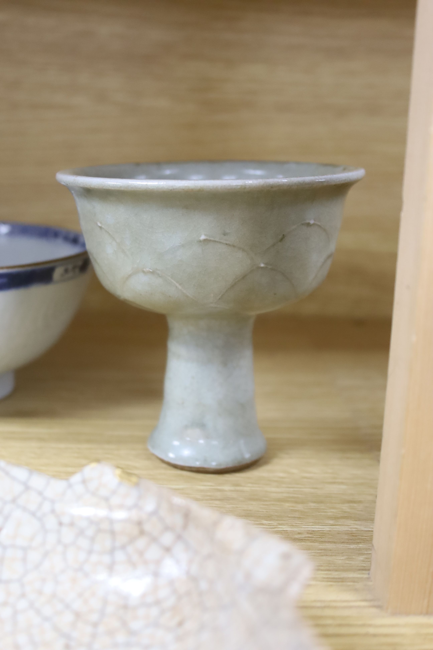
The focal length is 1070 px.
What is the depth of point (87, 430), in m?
0.49
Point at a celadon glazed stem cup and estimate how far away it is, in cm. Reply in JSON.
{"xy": [210, 278], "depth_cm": 41.1}
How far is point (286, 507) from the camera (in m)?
0.42
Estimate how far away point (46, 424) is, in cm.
49.1
